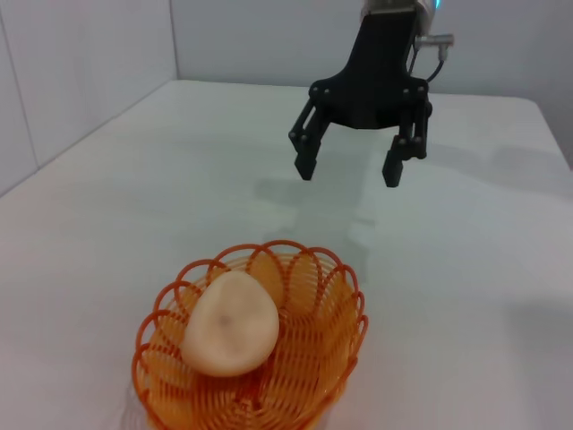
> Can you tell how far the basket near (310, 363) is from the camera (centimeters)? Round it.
Roughly 36 centimeters
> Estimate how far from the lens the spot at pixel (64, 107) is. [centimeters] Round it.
Roughly 65 centimeters
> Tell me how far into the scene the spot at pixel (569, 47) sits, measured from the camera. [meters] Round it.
Roughly 0.79 meters
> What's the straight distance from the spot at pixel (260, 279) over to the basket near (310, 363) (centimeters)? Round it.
Roughly 8 centimeters
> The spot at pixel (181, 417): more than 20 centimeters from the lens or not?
Yes
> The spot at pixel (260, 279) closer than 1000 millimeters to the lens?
Yes
